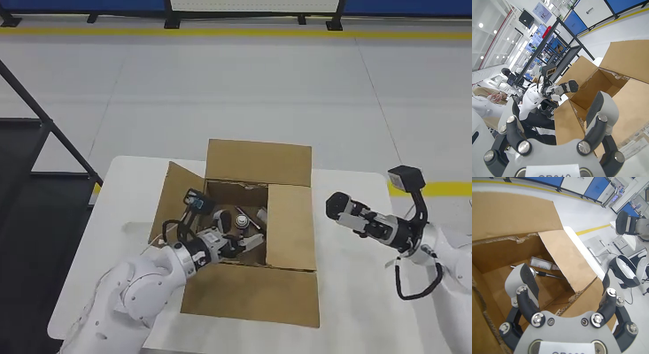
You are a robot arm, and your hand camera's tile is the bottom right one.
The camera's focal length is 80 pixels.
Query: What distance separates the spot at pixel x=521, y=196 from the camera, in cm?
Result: ~24.0 cm
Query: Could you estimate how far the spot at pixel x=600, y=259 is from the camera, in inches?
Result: ~67.5 in
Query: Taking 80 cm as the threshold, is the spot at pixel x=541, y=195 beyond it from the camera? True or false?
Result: True
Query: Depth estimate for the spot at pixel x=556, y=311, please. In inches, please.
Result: ~8.1 in
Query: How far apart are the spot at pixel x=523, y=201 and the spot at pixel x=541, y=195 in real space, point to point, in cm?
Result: ~215.5 cm
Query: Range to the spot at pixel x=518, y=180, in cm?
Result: ~168.9 cm
